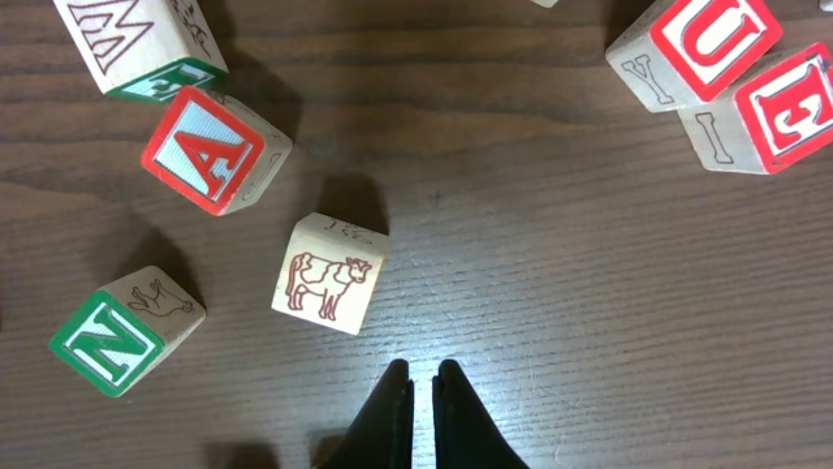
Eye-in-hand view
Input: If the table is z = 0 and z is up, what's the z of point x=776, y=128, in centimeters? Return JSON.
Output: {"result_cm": 3.1}
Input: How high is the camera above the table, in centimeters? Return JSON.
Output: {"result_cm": 16.1}
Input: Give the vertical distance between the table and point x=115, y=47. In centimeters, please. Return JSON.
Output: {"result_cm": 3.1}
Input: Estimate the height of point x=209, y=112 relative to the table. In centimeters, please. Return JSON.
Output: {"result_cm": 3.1}
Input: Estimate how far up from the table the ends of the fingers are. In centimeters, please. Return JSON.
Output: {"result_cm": 7.4}
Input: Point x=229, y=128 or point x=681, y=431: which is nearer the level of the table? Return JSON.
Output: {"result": "point x=681, y=431"}
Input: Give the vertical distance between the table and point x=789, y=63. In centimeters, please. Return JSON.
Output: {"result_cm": 3.1}
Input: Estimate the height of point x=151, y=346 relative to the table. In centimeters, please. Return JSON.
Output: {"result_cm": 3.0}
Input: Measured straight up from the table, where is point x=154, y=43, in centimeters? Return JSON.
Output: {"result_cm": 3.1}
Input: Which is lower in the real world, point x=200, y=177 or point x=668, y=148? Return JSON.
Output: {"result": "point x=668, y=148"}
